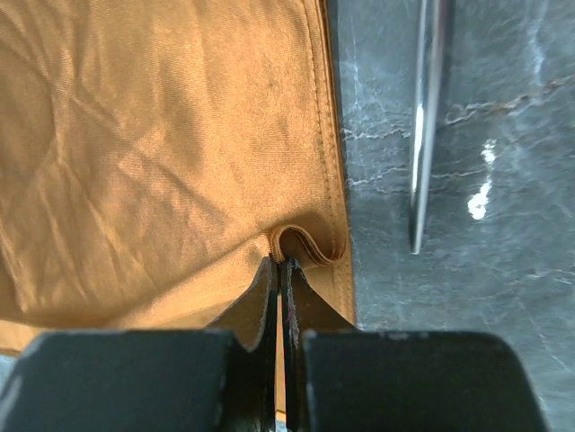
Question: Is the gap between the camera and the spot at pixel [456, 202] smaller than 20 centimetres?
Answer: Yes

Question: I want to know how far the spot at pixel [48, 358] is from the camera.
Answer: 3.3 centimetres

Question: In terms of distance to the camera, which is greater: the spot at pixel [364, 253] or the spot at pixel [390, 112]?
Answer: The spot at pixel [364, 253]

Question: At what distance from the camera does the spot at pixel [372, 151] appear?
Answer: 13.1 centimetres

Question: How far does the spot at pixel [349, 95] sit from the spot at pixel [48, 358]?
Answer: 12.0 centimetres

